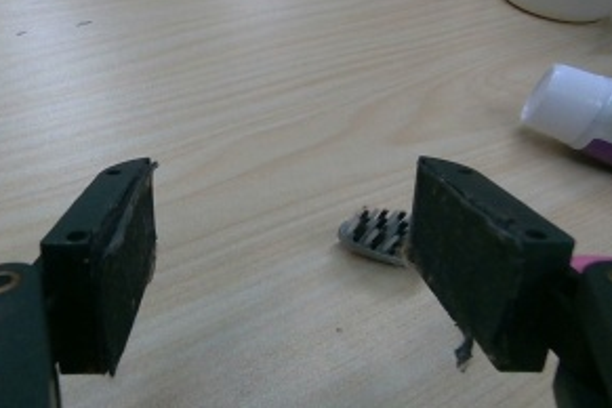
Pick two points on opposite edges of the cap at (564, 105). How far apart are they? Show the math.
Real span ≈ 2.7 cm
Edges: (549, 136), (582, 70)
Apparent span = √((582 - 549)² + (136 - 70)²) = 74 px
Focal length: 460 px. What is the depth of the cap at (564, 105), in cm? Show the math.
Distance = focal length · real span / apparent span = 460 · 2.7 / 74 = 16.8 cm
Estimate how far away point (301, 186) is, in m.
0.169
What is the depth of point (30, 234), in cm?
14.6
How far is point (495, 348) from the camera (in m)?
0.074
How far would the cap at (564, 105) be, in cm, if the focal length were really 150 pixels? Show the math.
Distance = focal length · real span / apparent span = 150 · 2.7 / 74 = 5.5 cm
